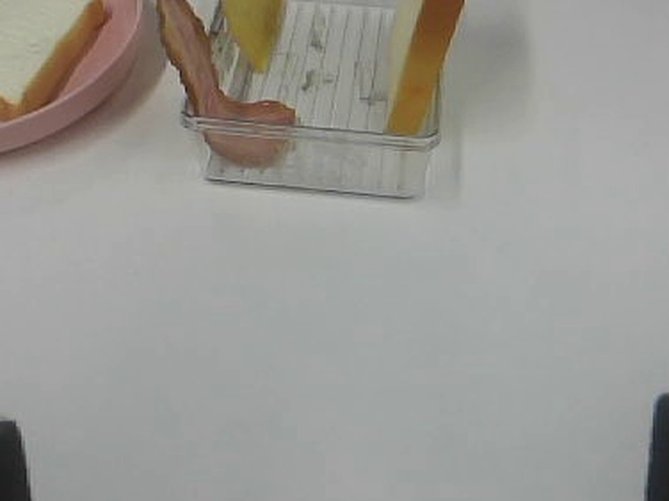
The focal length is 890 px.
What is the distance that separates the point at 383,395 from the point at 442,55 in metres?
0.175

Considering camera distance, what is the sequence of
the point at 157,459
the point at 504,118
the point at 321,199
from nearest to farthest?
the point at 157,459 → the point at 321,199 → the point at 504,118

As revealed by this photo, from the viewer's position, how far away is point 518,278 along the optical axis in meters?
0.444

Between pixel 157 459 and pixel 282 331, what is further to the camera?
pixel 282 331

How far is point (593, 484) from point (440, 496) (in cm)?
6.4

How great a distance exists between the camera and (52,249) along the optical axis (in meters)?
0.453

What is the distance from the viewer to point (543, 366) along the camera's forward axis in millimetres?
411

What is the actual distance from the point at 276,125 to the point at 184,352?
12.6cm

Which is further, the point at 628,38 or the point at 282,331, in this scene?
the point at 628,38

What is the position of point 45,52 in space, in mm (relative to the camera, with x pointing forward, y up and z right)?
(512, 114, -167)

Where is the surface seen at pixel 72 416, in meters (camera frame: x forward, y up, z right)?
(0.392, -0.073, -0.115)

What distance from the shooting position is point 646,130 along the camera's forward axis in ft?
1.689

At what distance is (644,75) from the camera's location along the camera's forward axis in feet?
1.791

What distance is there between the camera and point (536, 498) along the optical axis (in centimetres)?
37.0

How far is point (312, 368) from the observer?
0.409m

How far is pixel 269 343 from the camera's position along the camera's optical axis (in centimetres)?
41.7

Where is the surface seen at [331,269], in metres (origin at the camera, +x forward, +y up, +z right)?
(0.447, -0.009, -0.001)

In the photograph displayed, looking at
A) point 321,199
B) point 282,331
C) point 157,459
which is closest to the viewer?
point 157,459

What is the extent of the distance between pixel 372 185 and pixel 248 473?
17.2 cm

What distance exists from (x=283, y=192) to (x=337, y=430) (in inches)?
5.75

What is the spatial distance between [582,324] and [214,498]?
190 millimetres

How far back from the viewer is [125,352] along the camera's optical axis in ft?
1.355

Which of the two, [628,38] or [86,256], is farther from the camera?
[628,38]
